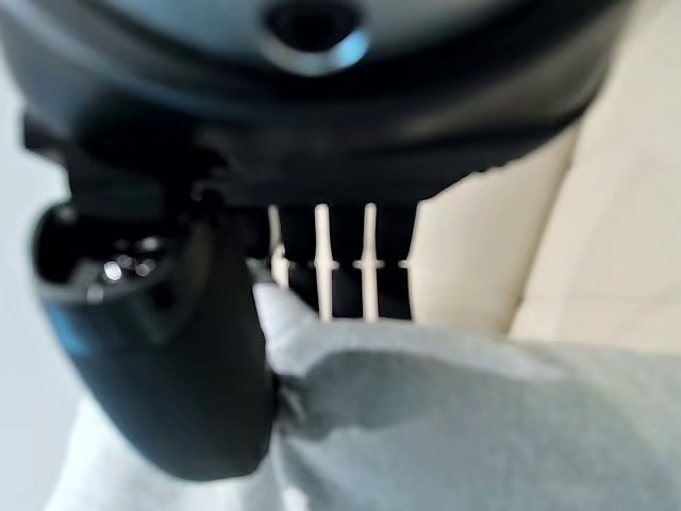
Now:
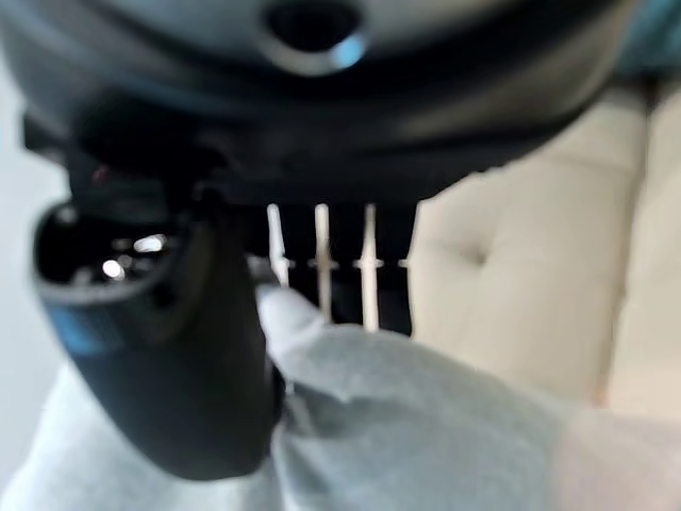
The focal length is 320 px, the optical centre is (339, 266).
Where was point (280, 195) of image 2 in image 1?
on the gripper
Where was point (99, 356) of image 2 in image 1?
on the gripper
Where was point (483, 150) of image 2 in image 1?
on the gripper
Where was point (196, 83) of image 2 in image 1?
on the gripper
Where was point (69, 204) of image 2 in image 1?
on the gripper
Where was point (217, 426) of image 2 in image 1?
on the gripper
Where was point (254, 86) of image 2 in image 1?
on the gripper
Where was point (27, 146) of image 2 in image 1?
on the gripper
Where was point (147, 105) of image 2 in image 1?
on the gripper
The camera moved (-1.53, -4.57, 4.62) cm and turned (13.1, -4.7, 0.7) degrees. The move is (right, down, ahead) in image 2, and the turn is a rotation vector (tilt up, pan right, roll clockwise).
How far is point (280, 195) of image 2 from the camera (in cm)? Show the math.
In image 1: it moves with the camera, so can't triangulate
Depth ≈ 7.0 cm
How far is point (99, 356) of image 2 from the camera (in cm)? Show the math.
In image 1: it moves with the camera, so can't triangulate
Depth ≈ 4.7 cm
